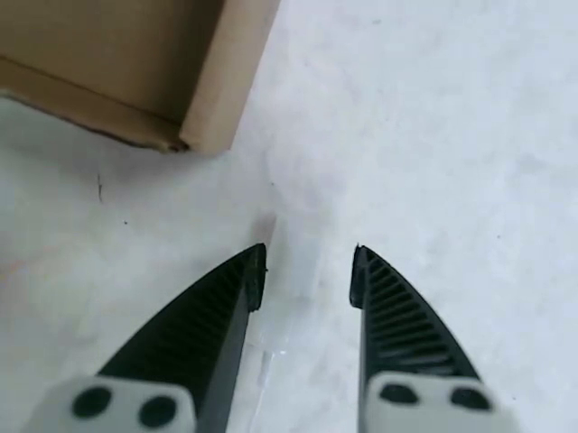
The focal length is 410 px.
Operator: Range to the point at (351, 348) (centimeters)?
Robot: 14.8 cm
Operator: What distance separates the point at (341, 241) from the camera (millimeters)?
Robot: 142 mm
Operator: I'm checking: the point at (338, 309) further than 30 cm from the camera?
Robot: No
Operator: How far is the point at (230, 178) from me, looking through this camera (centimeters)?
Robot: 13.9 cm
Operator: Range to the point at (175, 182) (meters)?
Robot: 0.139 m
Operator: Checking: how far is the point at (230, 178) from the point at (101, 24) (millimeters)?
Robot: 63 mm
